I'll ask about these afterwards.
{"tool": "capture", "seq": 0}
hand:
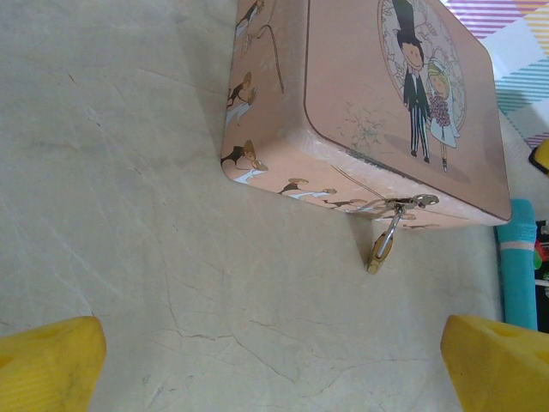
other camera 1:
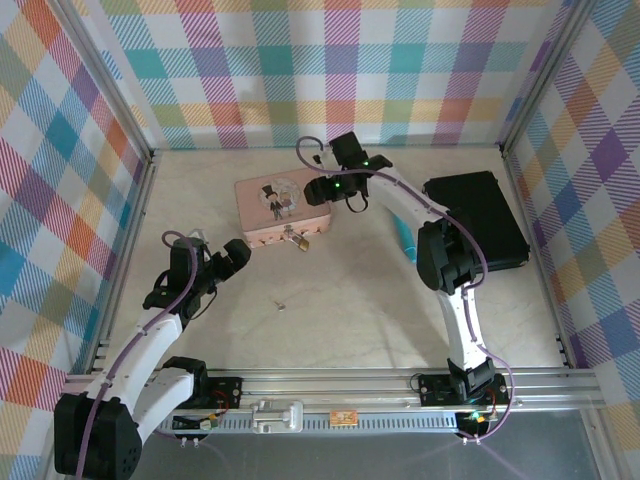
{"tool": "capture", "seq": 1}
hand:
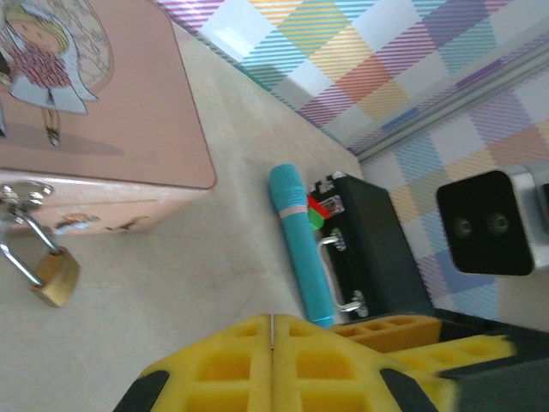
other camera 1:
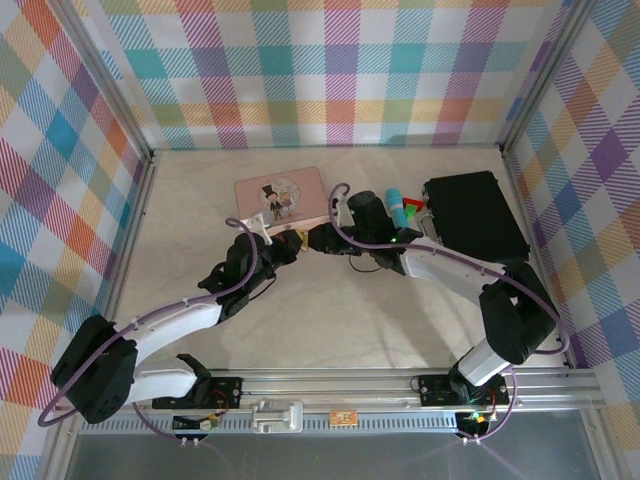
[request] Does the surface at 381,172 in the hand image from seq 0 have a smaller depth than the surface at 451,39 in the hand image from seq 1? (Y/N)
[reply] Y
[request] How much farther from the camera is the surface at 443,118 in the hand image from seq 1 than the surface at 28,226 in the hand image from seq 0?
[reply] 604 mm
